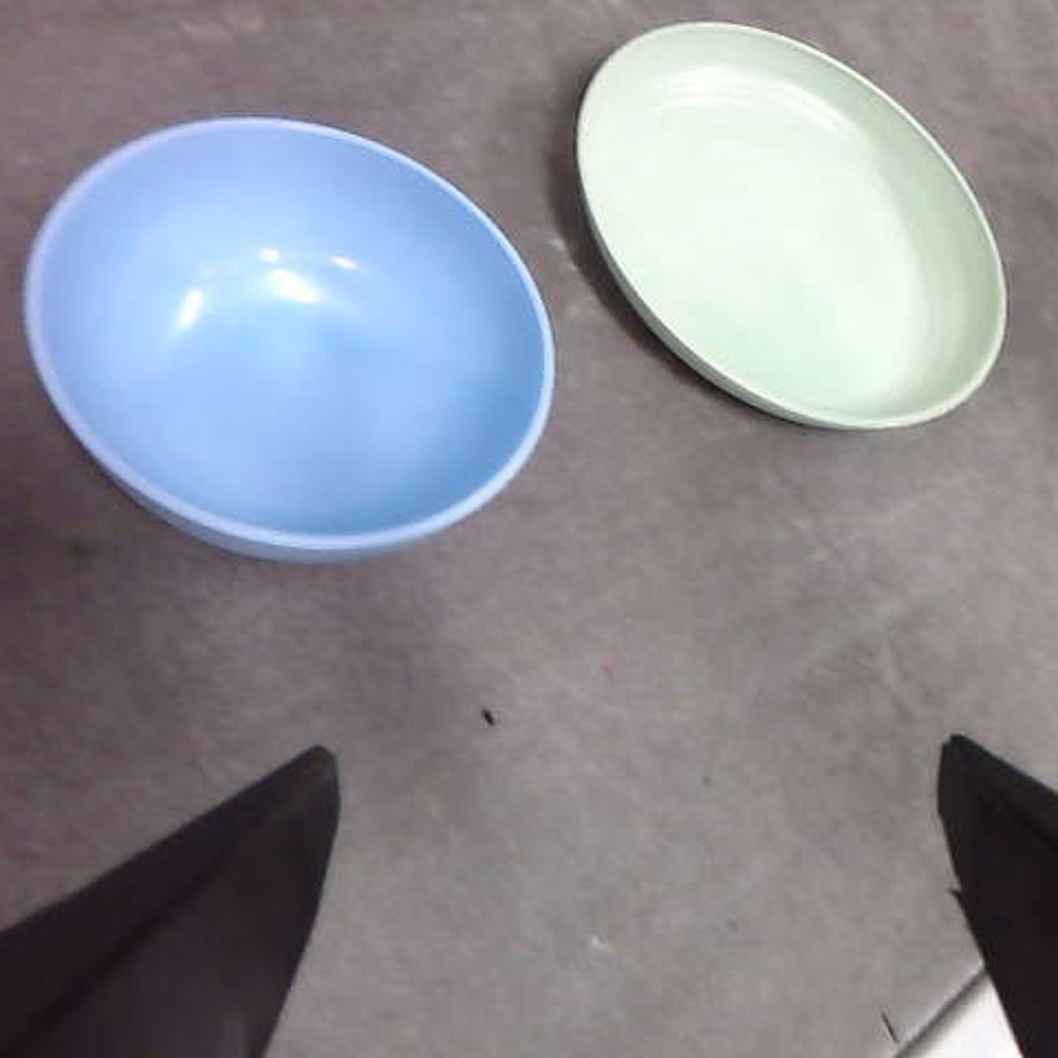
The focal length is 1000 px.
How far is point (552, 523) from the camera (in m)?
0.341
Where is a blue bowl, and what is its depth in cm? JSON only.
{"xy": [289, 336], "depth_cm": 32.0}
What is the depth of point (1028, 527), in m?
0.431
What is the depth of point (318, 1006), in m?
0.259
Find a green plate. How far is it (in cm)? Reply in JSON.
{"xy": [785, 225], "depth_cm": 44.2}
